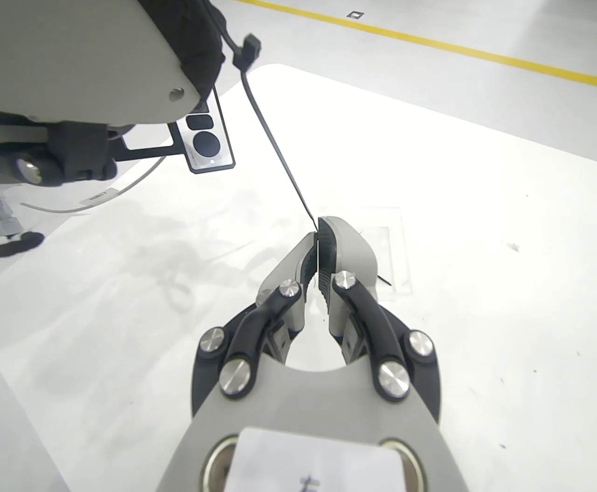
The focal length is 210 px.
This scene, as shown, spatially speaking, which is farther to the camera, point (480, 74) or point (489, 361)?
point (480, 74)

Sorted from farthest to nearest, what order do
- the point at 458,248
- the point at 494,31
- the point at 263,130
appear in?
the point at 494,31 → the point at 263,130 → the point at 458,248

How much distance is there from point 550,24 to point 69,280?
303.6 cm

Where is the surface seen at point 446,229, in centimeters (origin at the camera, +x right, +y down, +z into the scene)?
(16.1, 0.0, 25.7)

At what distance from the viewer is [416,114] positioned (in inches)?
13.71

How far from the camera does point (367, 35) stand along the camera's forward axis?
1751 millimetres

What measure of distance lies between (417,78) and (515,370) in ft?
5.988

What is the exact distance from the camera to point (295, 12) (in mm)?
2016

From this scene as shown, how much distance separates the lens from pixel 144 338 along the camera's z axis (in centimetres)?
22.7

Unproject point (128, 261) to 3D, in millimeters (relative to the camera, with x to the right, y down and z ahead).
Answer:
(-243, 40, 268)

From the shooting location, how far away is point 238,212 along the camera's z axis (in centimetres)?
28.9

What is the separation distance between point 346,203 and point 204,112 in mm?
188

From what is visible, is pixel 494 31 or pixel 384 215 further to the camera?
pixel 494 31

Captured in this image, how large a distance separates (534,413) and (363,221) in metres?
0.232

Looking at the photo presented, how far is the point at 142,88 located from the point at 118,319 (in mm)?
284

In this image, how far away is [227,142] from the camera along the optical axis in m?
0.161

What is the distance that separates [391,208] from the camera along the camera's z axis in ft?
0.904

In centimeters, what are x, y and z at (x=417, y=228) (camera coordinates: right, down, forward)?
(12.8, -0.1, 26.1)

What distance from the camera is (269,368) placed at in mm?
61

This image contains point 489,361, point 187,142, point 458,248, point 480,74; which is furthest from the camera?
point 480,74

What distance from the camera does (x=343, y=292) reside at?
83 millimetres

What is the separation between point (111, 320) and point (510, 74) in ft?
7.367
